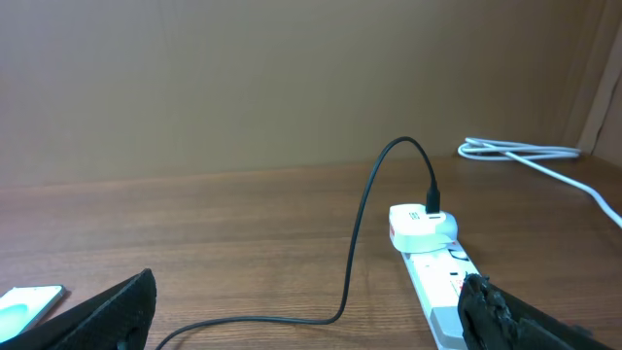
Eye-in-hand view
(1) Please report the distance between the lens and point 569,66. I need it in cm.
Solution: 57.9 cm.
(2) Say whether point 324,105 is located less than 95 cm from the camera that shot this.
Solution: Yes.
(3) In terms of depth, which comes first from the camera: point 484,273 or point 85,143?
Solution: Point 484,273.
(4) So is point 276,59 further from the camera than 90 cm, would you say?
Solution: No.
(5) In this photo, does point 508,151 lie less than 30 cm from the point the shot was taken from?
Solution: No.
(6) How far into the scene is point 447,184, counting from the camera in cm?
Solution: 53.1 cm.
